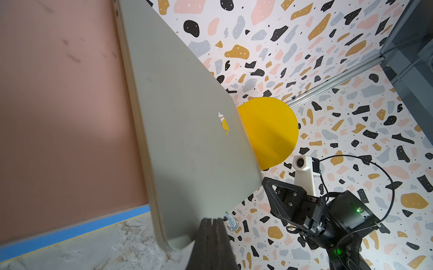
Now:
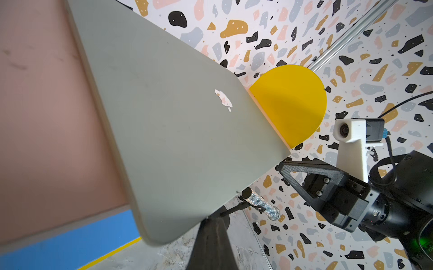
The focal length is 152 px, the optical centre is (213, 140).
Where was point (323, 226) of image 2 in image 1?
[271, 242]
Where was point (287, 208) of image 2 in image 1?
[244, 221]
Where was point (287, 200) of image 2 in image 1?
[246, 213]
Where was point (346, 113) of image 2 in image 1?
[308, 149]
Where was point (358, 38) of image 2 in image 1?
[328, 92]
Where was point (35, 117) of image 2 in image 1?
[94, 115]
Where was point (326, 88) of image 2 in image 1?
[297, 124]
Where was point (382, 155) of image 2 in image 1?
[326, 190]
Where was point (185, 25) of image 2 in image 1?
[196, 35]
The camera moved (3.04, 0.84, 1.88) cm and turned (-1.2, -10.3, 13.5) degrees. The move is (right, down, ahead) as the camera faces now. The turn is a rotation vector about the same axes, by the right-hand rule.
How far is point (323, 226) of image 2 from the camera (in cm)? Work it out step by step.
Match in image 1: (271, 242)
Lens distortion: small, but non-square pixels can throw off triangulation
Depth by eye ≈ 61.8 cm
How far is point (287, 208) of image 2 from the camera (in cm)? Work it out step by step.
Match in image 1: (244, 221)
Lens distortion: small, but non-square pixels can throw off triangulation
Depth by eye ≈ 70.0 cm
